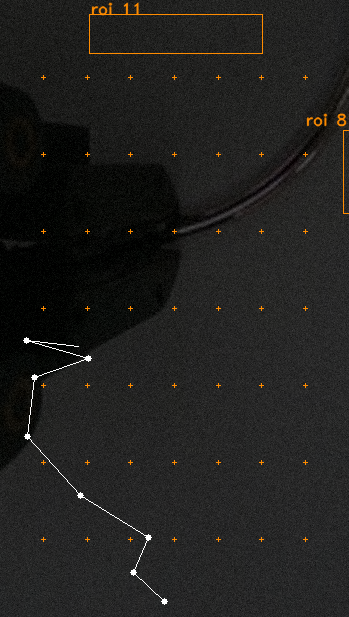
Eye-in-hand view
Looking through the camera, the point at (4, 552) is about 12 centimetres away.
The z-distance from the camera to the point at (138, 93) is 10 centimetres.
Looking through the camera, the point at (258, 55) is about 10 centimetres away.
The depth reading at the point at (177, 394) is 11 centimetres.
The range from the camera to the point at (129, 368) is 11 centimetres.
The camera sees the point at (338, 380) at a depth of 11 centimetres.
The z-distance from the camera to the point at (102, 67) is 10 centimetres.
